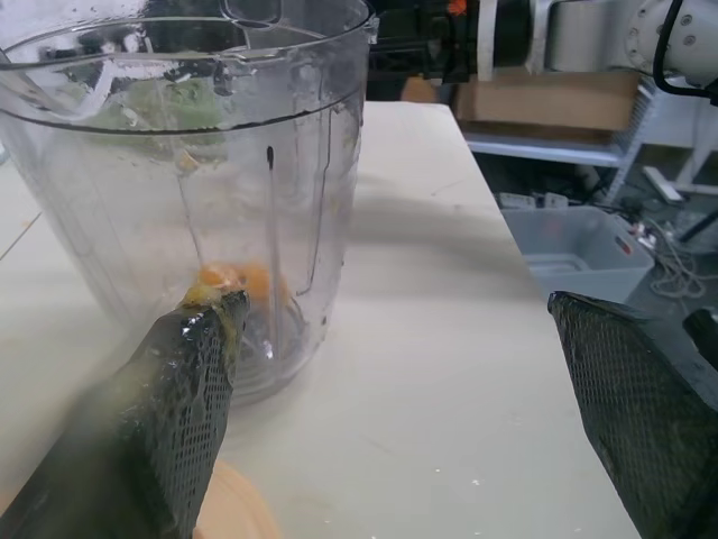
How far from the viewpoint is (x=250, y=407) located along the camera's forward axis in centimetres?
23.5

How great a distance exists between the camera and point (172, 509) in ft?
0.205

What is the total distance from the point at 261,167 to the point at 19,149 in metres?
0.069

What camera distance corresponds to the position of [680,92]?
0.937 feet

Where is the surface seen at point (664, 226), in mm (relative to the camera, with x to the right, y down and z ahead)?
(877, -128, 1239)

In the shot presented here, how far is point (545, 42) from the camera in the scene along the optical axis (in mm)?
301

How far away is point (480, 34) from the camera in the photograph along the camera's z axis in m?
0.299

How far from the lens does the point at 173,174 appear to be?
119 millimetres

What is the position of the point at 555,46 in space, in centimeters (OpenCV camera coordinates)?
(13.7, -15.5, 30.0)

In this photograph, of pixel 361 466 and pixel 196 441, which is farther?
pixel 361 466

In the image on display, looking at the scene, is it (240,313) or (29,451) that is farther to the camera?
(29,451)

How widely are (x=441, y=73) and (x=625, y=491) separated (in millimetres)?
309

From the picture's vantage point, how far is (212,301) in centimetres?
8.3

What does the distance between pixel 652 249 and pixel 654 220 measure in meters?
0.135

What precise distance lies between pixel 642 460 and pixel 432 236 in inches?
12.20

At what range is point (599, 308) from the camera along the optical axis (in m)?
0.083

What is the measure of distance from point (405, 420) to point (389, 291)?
0.336 ft

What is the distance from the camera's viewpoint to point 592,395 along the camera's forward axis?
3.26 inches

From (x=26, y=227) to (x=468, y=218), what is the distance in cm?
36.3

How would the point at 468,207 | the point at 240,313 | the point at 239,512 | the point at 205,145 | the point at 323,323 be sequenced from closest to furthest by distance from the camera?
the point at 240,313
the point at 205,145
the point at 239,512
the point at 323,323
the point at 468,207

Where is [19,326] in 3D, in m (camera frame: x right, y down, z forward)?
(-0.207, 0.034, 0.270)

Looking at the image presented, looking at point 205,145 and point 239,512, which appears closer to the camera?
point 205,145

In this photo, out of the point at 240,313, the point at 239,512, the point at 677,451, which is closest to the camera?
the point at 677,451
